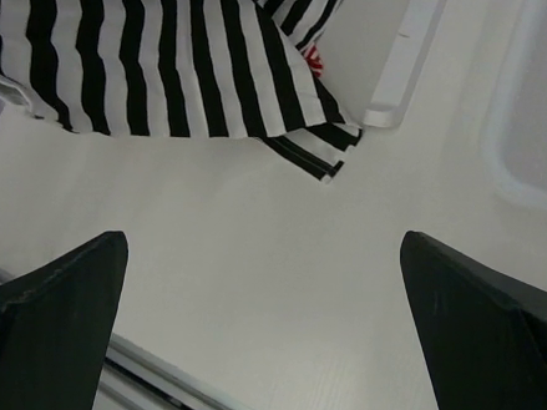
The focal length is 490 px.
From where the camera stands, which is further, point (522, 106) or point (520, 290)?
point (522, 106)

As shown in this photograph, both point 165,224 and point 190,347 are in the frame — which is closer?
point 190,347

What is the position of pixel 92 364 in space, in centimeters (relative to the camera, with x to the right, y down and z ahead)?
(-4.5, 4.0, 12.4)

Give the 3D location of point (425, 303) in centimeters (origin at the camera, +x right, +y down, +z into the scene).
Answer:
(4.0, 2.6, 13.0)

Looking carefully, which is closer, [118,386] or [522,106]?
[522,106]

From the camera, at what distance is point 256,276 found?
469 millimetres

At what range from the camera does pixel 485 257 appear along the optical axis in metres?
0.383

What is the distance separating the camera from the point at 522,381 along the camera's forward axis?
0.270 ft

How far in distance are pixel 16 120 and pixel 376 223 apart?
61.1 cm

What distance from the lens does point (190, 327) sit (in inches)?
19.02

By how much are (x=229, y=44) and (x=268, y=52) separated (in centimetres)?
3.8

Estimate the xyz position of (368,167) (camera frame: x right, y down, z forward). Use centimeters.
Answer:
(8.8, -3.5, 45.3)

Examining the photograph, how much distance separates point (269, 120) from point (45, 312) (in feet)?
1.279

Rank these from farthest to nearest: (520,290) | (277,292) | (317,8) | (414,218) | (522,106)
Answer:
1. (317,8)
2. (277,292)
3. (414,218)
4. (522,106)
5. (520,290)

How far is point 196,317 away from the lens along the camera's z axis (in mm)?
484

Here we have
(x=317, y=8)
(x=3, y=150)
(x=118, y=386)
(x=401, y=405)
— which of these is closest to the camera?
(x=401, y=405)

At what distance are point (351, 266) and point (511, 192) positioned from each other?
0.167m

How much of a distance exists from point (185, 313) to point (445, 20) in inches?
15.17

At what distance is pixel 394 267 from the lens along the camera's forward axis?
413 mm

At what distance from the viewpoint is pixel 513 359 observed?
0.085m

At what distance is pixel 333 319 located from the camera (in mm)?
422

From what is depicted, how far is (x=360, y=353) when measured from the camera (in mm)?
402

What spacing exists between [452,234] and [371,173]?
91mm
